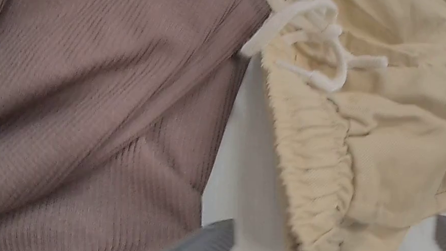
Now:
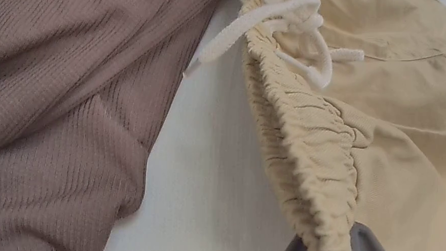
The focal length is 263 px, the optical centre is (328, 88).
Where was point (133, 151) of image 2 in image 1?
[186, 197]
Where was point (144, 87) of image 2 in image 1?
[193, 125]
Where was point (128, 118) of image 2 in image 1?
[177, 160]
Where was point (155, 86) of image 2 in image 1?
[204, 122]
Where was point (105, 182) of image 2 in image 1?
[158, 234]
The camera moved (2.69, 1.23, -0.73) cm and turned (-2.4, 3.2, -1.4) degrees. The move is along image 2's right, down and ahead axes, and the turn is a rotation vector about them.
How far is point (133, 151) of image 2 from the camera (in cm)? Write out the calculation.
Match in image 1: (186, 197)
Lens distortion: too large to triangulate
Depth by eye ≈ 11.1 cm
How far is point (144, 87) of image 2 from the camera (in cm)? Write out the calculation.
Match in image 1: (193, 125)
Lens distortion: too large to triangulate
Depth by eye ≈ 13.1 cm
